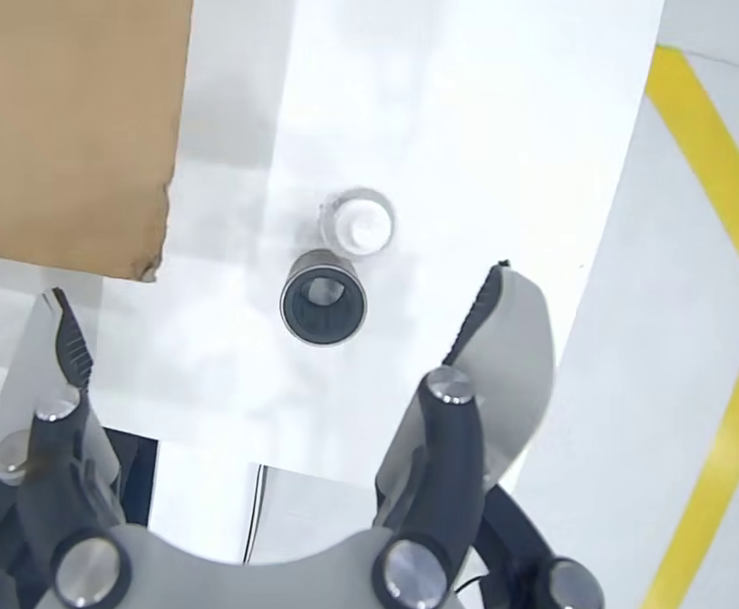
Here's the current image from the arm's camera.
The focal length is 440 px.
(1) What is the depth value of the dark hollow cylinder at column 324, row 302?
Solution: About 10.9 inches
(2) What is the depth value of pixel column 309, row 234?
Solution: About 12.4 inches
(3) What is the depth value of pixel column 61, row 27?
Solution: About 5.2 inches
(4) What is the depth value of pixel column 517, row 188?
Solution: About 12.6 inches
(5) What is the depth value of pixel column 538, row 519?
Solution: About 41.7 inches
